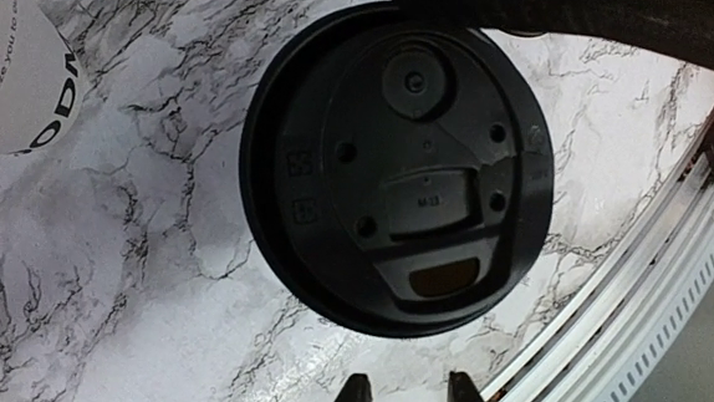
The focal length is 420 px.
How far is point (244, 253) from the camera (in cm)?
19.7
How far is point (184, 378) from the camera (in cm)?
18.2
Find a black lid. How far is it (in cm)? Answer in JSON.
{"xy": [396, 151], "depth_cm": 9.4}
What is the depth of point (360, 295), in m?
0.088
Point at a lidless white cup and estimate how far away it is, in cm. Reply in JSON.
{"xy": [42, 79], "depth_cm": 12.3}
